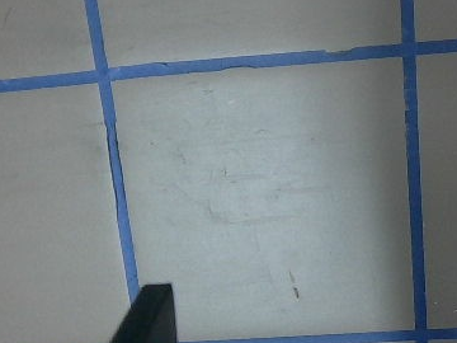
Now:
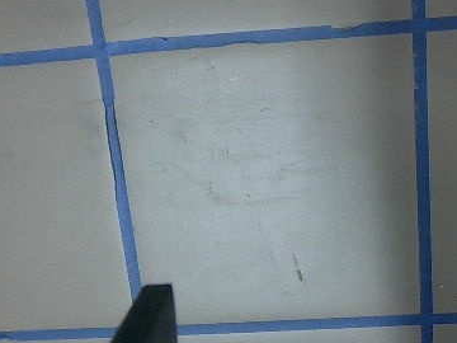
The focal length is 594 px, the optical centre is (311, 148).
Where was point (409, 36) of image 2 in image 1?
[399, 59]
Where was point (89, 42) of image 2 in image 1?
[92, 68]
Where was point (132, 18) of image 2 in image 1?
[133, 44]
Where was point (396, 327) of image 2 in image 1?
[392, 342]
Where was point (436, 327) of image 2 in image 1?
[430, 342]
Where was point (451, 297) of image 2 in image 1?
[445, 313]
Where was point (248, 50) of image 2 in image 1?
[244, 74]
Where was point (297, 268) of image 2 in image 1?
[294, 285]
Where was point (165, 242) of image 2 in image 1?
[165, 260]
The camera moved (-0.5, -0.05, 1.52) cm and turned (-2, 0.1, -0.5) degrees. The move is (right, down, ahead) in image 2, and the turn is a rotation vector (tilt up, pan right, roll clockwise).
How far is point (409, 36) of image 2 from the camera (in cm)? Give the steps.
Same point in image 1: (399, 59)
Lens distortion: small
With the camera's turn undone = (399, 59) rotated by (2, -0.1, 0.5) degrees = (399, 38)
Parallax in x = 399 − 409 = -10 px
Pixels from centre = 399 − 311 = 88 px
Depth = (focal length × move right − pixels from centre × move ahead) / parallax = (594 × (-0.5) − 88 × 1.52) / (-10) = (-297 − 133.76) / (-10) = -430.76 / (-10) = 43.1 cm
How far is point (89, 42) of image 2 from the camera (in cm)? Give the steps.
Same point in image 1: (92, 68)
Lens distortion: small
With the camera's turn undone = (92, 68) rotated by (2, -0.1, 0.5) degrees = (90, 45)
Parallax in y = 45 − 42 = 3 px, too small to triangulate
Estimated depth ≈ 44.8 cm
